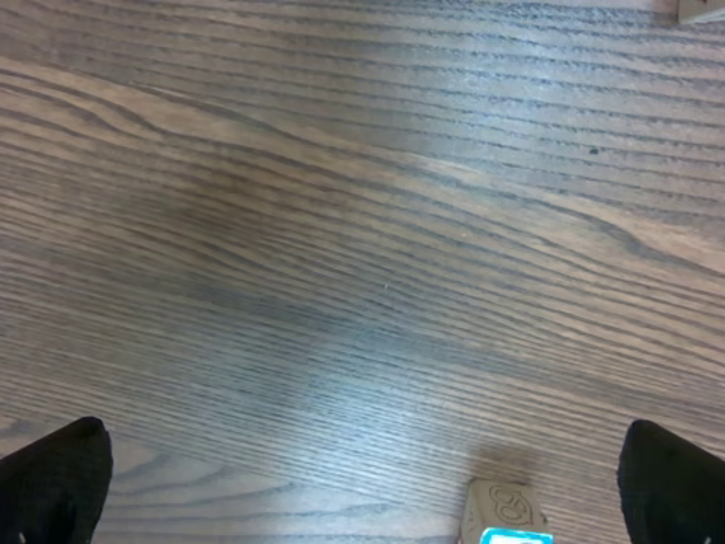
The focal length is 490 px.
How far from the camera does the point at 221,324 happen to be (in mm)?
215

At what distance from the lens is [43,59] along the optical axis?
0.608 ft

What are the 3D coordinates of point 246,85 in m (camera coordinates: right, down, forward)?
(-0.044, -0.071, 0.187)

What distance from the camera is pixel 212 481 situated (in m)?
0.239

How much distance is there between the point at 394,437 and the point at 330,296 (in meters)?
0.076

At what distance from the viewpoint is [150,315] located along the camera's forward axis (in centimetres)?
21.4

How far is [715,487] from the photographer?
70mm

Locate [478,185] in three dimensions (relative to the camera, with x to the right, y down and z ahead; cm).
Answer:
(4.6, -3.5, 19.6)

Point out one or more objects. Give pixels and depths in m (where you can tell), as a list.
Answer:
- blue block (515, 535)
- cream block (503, 503): 0.224 m

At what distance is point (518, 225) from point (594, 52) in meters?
0.069

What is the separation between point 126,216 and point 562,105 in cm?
18.0

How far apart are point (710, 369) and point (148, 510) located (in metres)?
0.276

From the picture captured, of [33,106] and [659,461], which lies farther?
[33,106]

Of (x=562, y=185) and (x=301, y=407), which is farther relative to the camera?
(x=301, y=407)

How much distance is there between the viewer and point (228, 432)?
0.758 feet

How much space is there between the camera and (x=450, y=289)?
208 millimetres

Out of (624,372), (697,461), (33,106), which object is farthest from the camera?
(624,372)

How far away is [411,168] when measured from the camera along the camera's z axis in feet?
0.638
